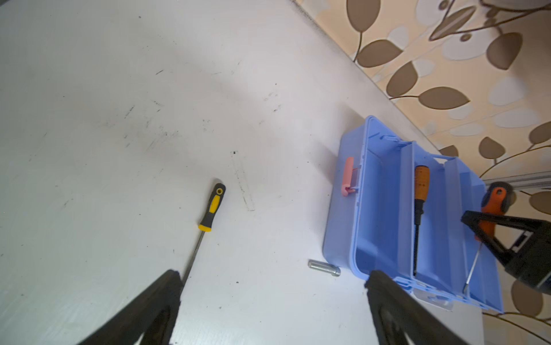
Determine if the end effector, advanced 9.5 cm along its pointing direction, would still be short of the pink handle.
a) Yes b) No
Answer:
a
Determine if the end effector, advanced 9.8 cm along its pointing direction, would still be short of the orange screwdriver at pixel (496,200).
a) Yes b) No
Answer:
a
Determine if the end effector, advanced 9.8 cm along its pointing direction, would still be short of the black-and-yellow screwdriver at pixel (217,195).
a) No b) Yes
Answer:
b
How far left or right of the fingertips is the pink handle?
a) 12.3 cm to the left b) 12.3 cm to the right
Answer:
b
Would the gripper have to move left or right to meet the orange screwdriver at pixel (496,200)?
a) right b) left
Answer:
a
which way to nudge the arm for the black-and-yellow screwdriver at pixel (217,195), left or right
a) left b) right
Answer:
a
